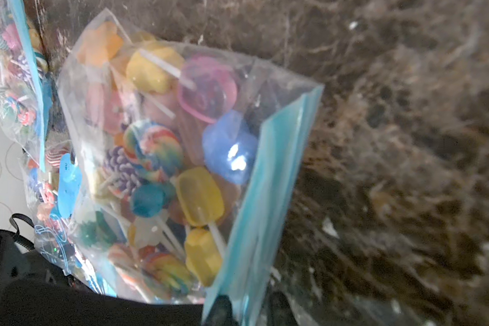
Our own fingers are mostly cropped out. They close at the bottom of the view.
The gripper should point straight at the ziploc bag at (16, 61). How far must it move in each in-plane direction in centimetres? left: 22.8 and up: 3.6
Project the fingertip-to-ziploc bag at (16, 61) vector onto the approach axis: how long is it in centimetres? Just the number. 21.6
